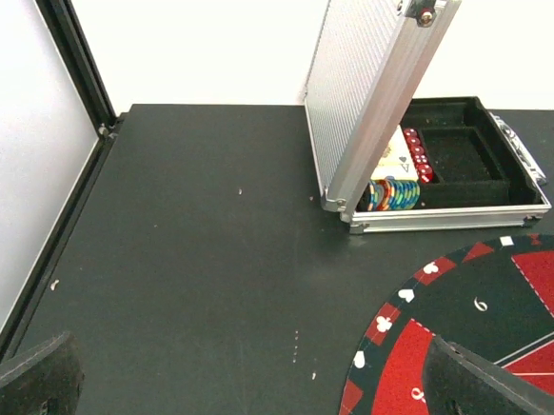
Give the vertical distance between the gripper's pointing direction and the case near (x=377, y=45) in the hand-mounted camera view. Answer: up by 7.7 cm
Test item: indicate whether the case is located left or right of the gripper. Answer: right
By how much should the gripper move forward to bring its tips level with the case? Answer: about 23.2 cm
